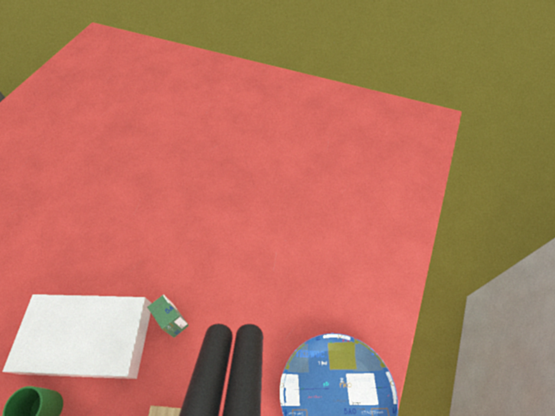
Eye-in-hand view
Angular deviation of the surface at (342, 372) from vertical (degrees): 90
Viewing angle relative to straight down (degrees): 31
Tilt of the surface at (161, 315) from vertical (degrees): 90
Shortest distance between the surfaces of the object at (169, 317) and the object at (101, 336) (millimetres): 16
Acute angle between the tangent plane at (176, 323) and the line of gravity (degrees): 1
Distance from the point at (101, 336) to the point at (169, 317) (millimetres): 101
